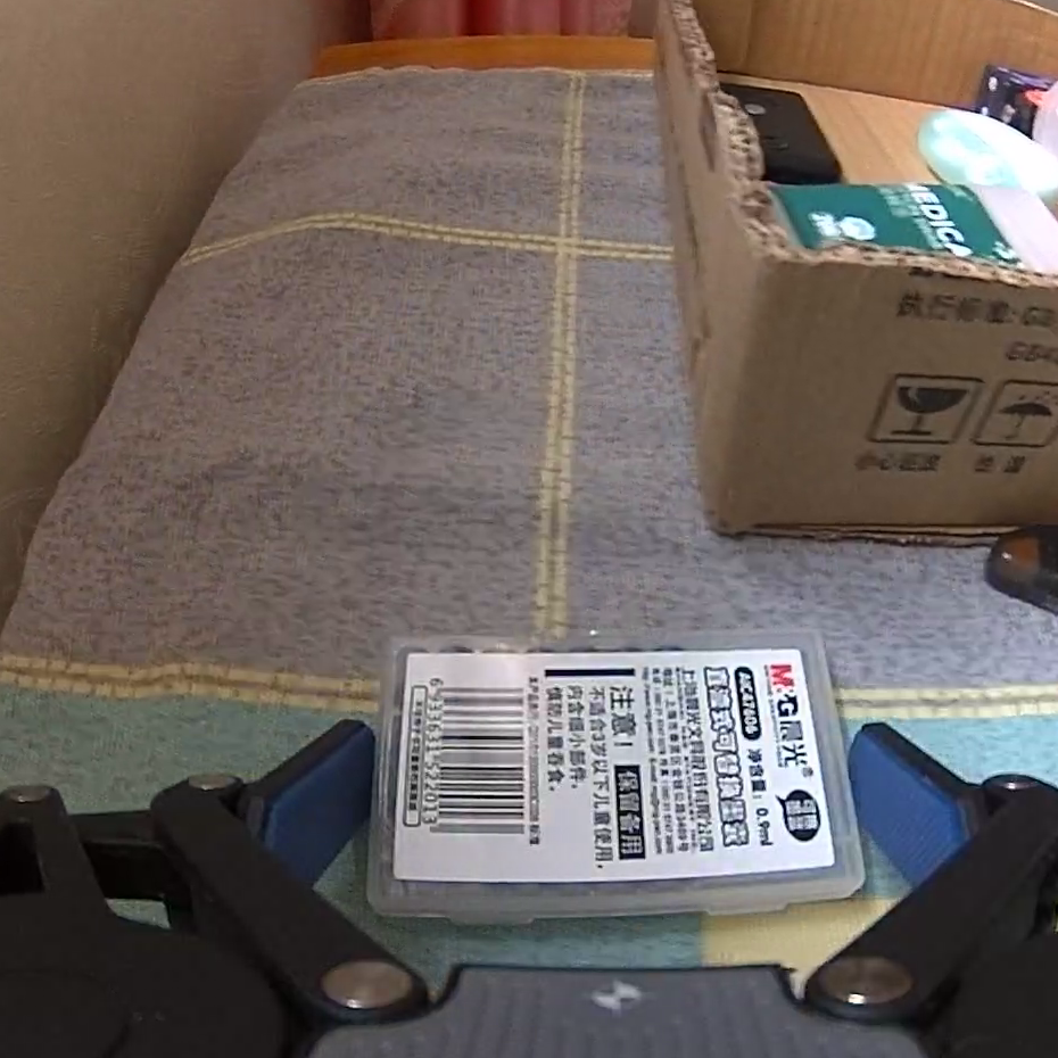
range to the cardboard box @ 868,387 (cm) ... 15.3
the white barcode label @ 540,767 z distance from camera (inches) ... 5.6
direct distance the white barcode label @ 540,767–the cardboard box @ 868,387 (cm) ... 9.2
